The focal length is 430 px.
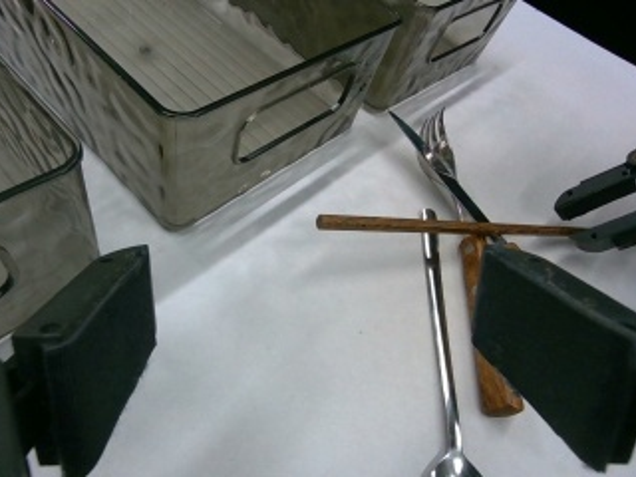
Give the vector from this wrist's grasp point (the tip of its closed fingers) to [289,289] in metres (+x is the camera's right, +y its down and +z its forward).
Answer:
(-0.014, 0.017, 0.097)

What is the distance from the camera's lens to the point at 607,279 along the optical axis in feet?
0.91

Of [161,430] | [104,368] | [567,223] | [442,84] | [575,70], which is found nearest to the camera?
[104,368]

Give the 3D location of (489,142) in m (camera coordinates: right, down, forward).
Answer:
(0.124, -0.070, 0.326)

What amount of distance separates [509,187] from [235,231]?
0.19 meters

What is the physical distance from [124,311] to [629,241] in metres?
0.27

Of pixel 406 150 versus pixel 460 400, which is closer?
pixel 460 400

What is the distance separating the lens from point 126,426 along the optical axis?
15.8 cm

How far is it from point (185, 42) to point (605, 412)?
1.021ft

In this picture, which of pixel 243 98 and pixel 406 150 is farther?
pixel 406 150

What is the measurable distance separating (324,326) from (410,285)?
0.06 meters

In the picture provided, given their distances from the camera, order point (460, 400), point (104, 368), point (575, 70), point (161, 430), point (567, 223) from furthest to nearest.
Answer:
point (575, 70), point (567, 223), point (460, 400), point (161, 430), point (104, 368)

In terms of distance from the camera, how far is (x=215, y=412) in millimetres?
170

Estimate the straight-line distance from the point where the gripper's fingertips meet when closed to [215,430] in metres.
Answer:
0.10

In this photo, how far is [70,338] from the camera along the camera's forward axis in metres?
0.06

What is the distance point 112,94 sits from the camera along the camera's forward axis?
17.1 centimetres

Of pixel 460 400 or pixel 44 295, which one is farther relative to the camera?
pixel 460 400

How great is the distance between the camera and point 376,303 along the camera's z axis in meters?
0.22

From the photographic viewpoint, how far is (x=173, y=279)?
197 millimetres

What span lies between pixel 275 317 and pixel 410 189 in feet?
0.41

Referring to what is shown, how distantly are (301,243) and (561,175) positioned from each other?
0.699 ft

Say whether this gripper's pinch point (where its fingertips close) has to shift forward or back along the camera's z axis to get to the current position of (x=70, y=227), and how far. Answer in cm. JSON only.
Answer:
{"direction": "forward", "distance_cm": 3.2}

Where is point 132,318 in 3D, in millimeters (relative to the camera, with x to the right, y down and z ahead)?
(-36, 16, 82)

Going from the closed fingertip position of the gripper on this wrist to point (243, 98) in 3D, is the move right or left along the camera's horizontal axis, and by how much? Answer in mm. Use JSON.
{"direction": "left", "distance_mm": 29}

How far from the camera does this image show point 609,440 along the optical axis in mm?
71

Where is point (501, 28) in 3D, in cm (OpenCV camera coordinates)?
(17.9, -20.5, 43.7)

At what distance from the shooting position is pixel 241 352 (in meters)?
0.19
